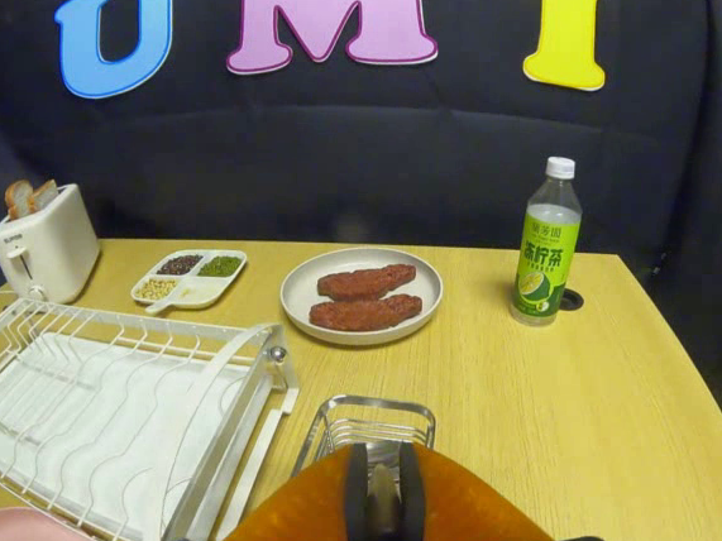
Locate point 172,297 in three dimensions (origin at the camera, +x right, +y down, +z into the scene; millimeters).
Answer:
(-254, 40, 516)

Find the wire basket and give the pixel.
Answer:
[368, 426]

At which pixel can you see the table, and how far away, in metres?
(581, 417), 0.310 metres

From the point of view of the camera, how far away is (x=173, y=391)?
35.4 cm

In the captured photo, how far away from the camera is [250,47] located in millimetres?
555

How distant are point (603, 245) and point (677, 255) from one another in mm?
204

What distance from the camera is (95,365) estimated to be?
1.266ft

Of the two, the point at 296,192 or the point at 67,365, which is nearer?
the point at 67,365

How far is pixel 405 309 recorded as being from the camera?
458 millimetres

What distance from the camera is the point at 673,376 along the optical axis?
0.332 metres

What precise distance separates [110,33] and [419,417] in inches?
34.09

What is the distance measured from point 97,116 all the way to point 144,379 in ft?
2.027

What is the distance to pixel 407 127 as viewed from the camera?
1.978 ft

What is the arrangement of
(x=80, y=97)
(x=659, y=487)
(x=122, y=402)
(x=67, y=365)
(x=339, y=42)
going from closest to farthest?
(x=659, y=487), (x=122, y=402), (x=67, y=365), (x=339, y=42), (x=80, y=97)

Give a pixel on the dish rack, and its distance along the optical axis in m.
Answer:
(100, 417), 0.320 m

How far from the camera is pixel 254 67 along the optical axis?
573 millimetres

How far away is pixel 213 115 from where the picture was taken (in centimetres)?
62.4

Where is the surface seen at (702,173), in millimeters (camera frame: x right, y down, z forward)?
(637, -218, 564)

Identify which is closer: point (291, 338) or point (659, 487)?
point (659, 487)

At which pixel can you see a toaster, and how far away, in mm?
[46,244], 482 mm

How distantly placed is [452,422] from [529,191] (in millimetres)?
474

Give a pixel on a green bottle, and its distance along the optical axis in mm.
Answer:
[549,245], 385 mm

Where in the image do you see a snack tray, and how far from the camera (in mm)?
(190,278), 559 mm
